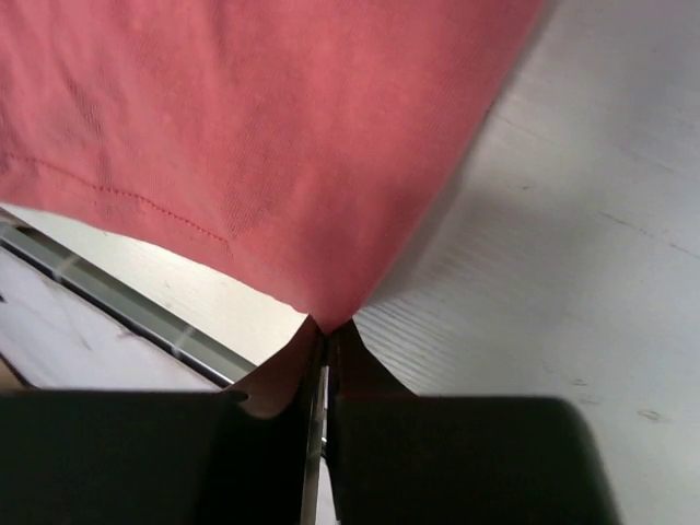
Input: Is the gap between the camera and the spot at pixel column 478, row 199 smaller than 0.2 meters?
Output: Yep.
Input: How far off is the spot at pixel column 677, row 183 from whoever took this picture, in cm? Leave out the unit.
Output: 8.0
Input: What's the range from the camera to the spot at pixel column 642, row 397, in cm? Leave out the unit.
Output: 11.6
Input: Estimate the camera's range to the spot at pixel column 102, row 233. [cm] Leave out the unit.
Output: 20.7
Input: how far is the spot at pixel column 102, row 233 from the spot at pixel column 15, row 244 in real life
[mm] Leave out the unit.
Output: 115
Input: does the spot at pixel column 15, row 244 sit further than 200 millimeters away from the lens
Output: Yep.
